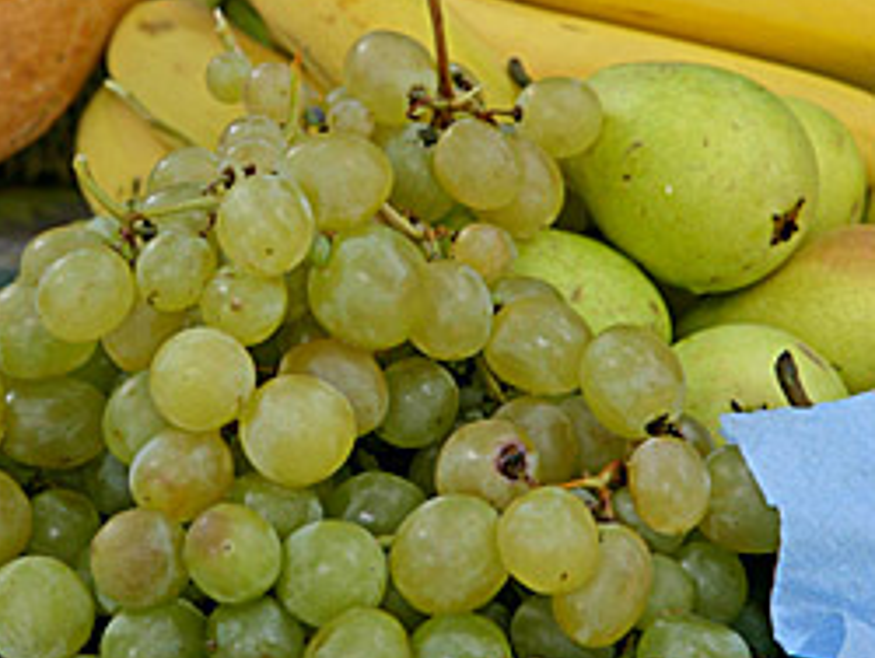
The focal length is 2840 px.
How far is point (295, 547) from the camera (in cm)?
55.9
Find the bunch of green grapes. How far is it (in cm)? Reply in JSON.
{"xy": [306, 509], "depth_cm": 56.7}
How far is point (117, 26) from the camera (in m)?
0.896
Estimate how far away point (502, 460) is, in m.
0.564
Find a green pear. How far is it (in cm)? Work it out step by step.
Location: (698, 173)
Endpoints: (593, 85), (792, 250)
Size in the image = √((792 − 593)² + (250 − 85)²) = 259 px
True size ≈ 6.2 cm
Distance = focal length × true size ÷ size in the image = 2840 × 6.2 ÷ 259 = 68.0 cm
